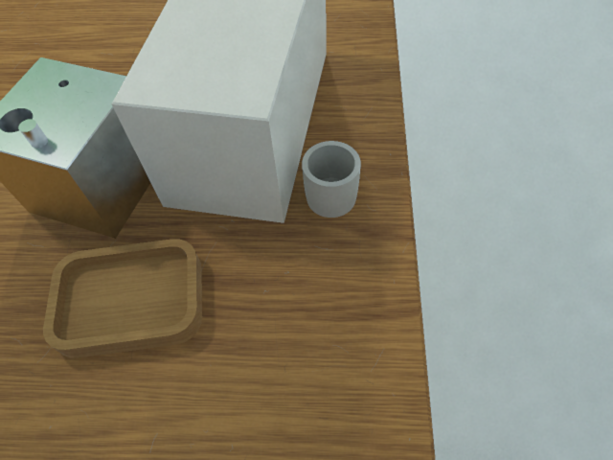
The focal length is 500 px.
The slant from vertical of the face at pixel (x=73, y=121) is 90 deg.
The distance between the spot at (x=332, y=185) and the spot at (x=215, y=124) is 0.069 m.
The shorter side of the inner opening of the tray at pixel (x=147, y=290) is 0.045 m.
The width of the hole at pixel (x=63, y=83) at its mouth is 0.006 m.
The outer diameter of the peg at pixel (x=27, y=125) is 0.008 m.
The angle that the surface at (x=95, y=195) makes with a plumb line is 0 deg.
